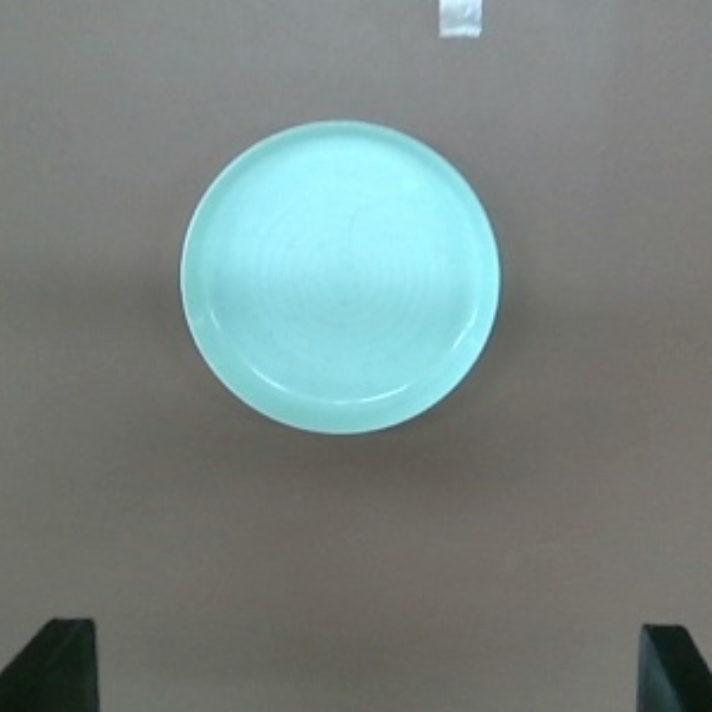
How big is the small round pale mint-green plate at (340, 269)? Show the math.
Physical size: about 18.5 cm
Edges: (229, 166), (451, 388)
Size in the image = sqrt((451 - 229)^2 + (388 - 166)^2) = 314 px
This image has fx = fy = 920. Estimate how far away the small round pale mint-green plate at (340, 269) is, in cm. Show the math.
Distance from the camera = focal length * physical size / size in the image = 920 * 18.5 / 314 = 54.2 cm
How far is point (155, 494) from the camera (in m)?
0.570
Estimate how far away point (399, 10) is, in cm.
52.1
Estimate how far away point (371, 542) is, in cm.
58.7
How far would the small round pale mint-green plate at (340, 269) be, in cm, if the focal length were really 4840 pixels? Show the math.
Distance from the camera = focal length * physical size / size in the image = 4840 * 18.5 / 314 = 285.2 cm
